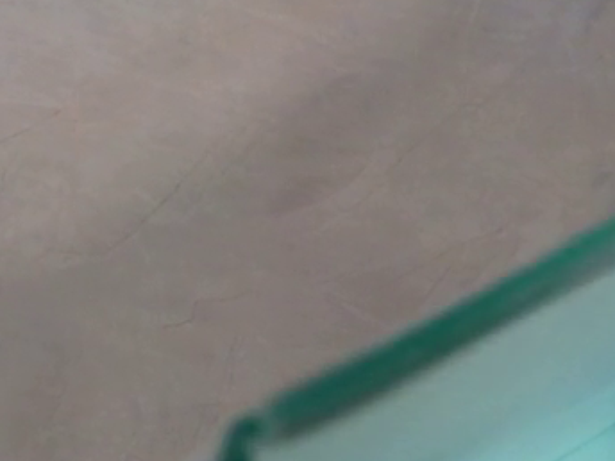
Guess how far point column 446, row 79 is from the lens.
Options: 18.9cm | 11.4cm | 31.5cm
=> 31.5cm
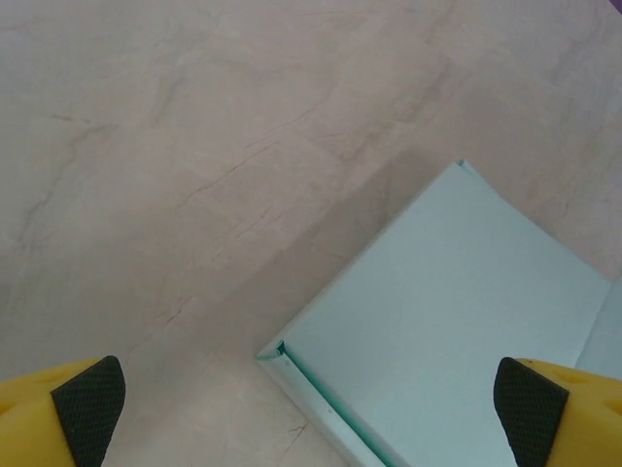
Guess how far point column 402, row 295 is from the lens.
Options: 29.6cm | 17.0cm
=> 17.0cm
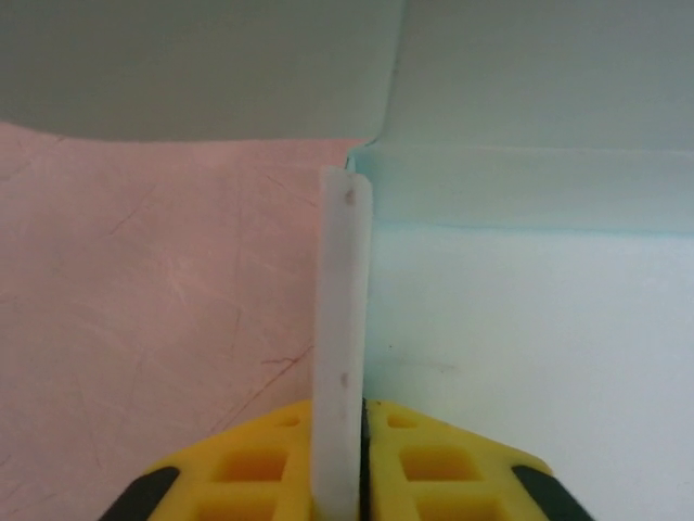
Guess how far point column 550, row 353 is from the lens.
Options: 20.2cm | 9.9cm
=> 9.9cm
